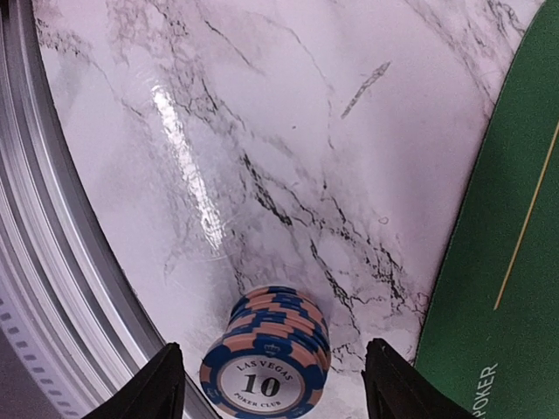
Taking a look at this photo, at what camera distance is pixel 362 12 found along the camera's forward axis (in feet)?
0.305

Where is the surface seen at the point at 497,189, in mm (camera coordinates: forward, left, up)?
(100, -92, 7)

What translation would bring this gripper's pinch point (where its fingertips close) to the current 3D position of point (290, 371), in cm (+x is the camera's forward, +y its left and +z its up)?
(-1.4, -0.4, 0.3)

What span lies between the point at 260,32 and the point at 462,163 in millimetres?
91

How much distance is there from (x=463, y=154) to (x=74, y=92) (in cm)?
16.4

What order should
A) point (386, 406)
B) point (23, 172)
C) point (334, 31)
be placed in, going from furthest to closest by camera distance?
1. point (23, 172)
2. point (334, 31)
3. point (386, 406)

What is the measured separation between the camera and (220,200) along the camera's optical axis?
0.362 ft

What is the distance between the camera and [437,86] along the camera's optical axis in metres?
0.096

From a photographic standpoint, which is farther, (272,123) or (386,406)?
(272,123)

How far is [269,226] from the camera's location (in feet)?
0.364

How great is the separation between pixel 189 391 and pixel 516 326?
0.173 meters

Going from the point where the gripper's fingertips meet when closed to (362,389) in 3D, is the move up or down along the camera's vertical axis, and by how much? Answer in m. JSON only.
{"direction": "down", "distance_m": 0.037}

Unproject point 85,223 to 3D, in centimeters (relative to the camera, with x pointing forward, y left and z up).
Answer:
(11.9, 8.5, -0.8)

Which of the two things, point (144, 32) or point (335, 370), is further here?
point (335, 370)

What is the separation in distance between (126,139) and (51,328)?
0.411ft

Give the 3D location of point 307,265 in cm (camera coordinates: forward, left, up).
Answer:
(11.3, -1.3, -2.2)

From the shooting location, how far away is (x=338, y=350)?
119mm

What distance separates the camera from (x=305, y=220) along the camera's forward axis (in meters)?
0.109

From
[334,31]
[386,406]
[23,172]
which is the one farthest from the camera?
[23,172]

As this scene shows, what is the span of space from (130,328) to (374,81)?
15.3 centimetres

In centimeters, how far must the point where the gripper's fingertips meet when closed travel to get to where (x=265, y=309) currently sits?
1.8

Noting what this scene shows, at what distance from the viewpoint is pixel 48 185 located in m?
0.116

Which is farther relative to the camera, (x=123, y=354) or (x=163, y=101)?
(x=123, y=354)

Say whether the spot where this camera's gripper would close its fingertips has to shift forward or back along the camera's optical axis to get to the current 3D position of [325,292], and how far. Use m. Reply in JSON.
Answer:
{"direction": "forward", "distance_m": 0.021}

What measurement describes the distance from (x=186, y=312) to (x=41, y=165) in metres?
0.099

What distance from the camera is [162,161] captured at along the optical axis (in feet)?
0.358

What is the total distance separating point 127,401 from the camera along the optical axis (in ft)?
0.189
